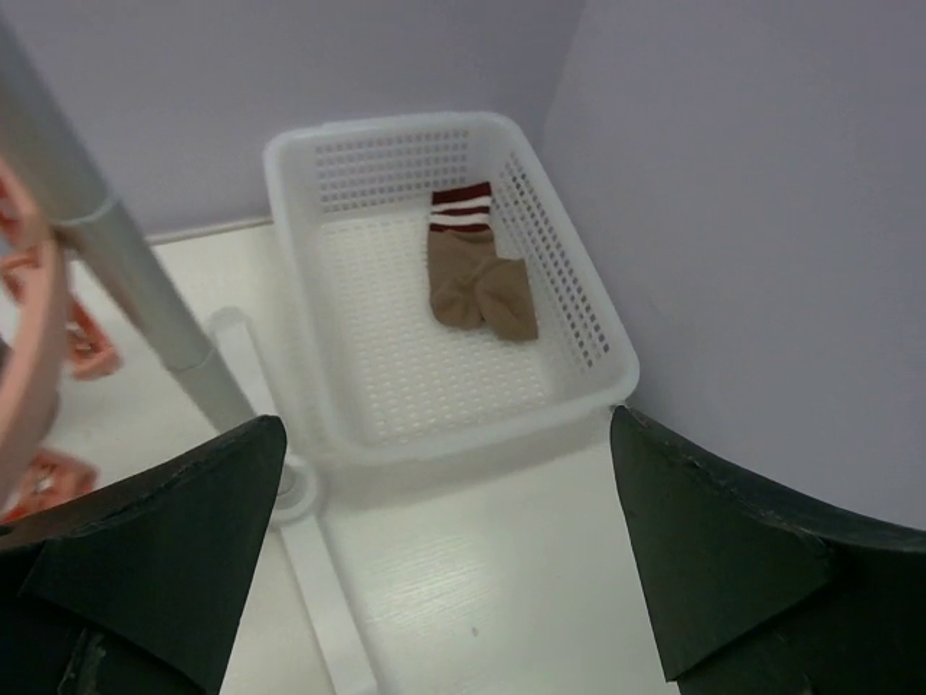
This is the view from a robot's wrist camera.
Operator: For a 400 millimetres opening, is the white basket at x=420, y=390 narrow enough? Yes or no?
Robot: yes
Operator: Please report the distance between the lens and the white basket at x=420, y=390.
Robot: ~546 millimetres
